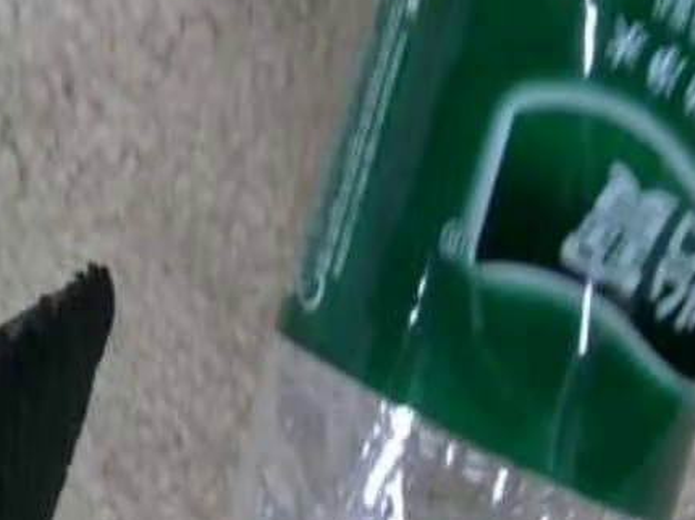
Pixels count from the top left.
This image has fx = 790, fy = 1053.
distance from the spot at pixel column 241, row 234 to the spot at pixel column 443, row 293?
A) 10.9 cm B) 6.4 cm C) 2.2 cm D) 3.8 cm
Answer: B
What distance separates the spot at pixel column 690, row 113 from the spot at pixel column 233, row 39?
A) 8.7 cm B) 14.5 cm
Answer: A
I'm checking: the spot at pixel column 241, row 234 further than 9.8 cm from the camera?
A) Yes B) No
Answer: A
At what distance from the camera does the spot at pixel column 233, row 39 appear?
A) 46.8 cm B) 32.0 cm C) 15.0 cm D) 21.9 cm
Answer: C
